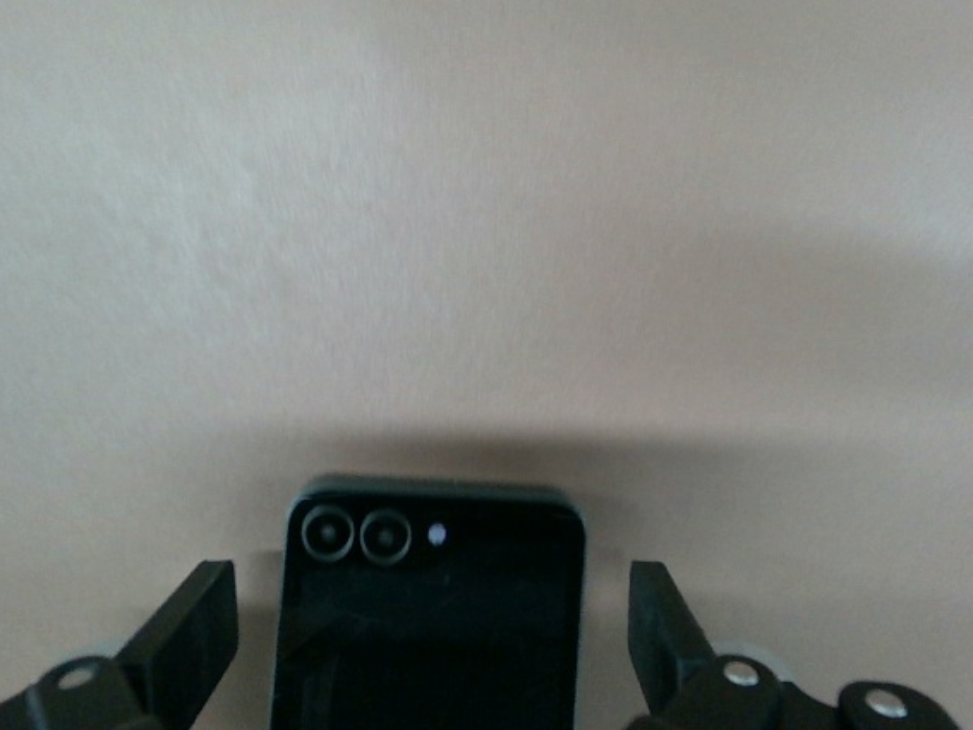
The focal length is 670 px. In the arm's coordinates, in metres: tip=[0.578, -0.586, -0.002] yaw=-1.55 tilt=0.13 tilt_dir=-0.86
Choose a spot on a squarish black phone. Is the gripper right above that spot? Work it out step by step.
Squarish black phone: at (429, 619)
Where the gripper would land: (433, 576)
Offset right in the image ≈ -0.001 m
Offset up in the image ≈ -0.003 m
Image right, in the arm's axes = (cos(yaw), sin(yaw)) = (cos(-1.55), sin(-1.55)) = (0.021, -1.000)
Image up, in the arm's axes = (-sin(yaw), cos(yaw)) = (1.000, 0.021)
Move = offset right × image right + offset up × image up = -0.001 × (0.021, -1.000) + (-0.003) × (1.000, 0.021) = (-0.003, 0.001) m
Target = tip + move = (0.578, -0.586) + (-0.003, 0.001) = (0.575, -0.585) m
Length of the move = √((-0.003)² + 0.001²) = 0.003 m
Lined up (within 0.02 m)? 0.003 < 0.02, so yes
